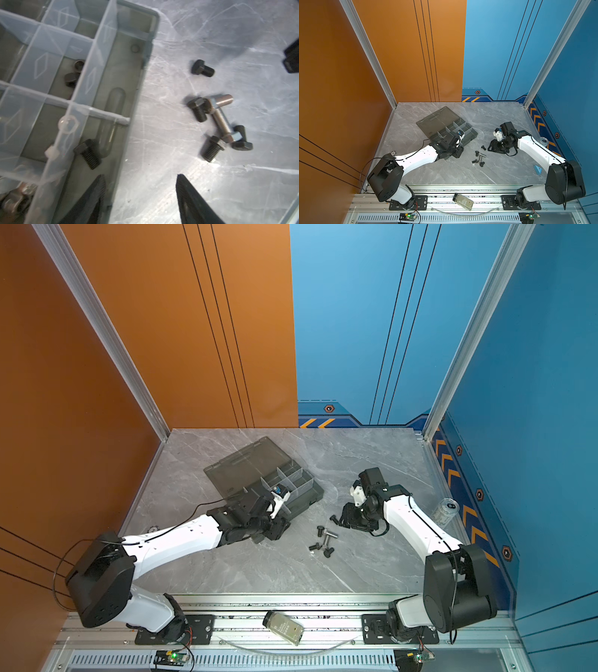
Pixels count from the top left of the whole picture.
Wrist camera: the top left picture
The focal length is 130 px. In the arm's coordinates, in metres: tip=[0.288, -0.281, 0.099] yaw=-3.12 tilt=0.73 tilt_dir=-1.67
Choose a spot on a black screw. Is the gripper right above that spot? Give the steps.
Black screw: at (87, 153)
Spot straight below the gripper: (134, 166)
Offset right in the image ≈ -0.059 m
Offset up in the image ≈ 0.017 m
Image right, in the arm's axes = (cos(yaw), sin(yaw)) = (cos(-3.12), sin(-3.12)) = (-1.000, -0.022)
Image up, in the arm's axes = (-sin(yaw), cos(yaw)) = (0.022, -1.000)
Move = offset right × image right + offset up × image up = -0.059 × (-1.000, -0.022) + 0.017 × (0.022, -1.000) = (0.059, -0.016) m
Target = tip + move = (0.288, -0.281) + (0.059, -0.016) = (0.347, -0.297) m
Length of the move = √(0.059² + (-0.016)²) = 0.061 m
Lined up (within 0.02 m)? 0.061 ≥ 0.02, so no
